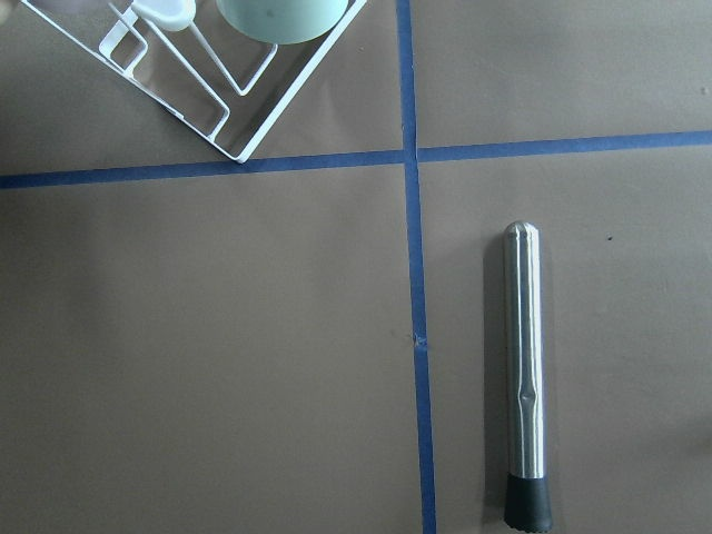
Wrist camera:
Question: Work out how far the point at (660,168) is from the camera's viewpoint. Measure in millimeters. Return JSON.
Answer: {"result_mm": 360}

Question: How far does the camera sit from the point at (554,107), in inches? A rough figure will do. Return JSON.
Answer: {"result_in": 14}

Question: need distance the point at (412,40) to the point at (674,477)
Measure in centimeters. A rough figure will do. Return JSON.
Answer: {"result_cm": 36}

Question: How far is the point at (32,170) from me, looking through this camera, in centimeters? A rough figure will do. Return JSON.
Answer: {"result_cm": 38}

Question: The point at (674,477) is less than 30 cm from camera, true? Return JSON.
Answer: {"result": false}

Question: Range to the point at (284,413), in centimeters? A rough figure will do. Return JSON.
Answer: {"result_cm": 38}

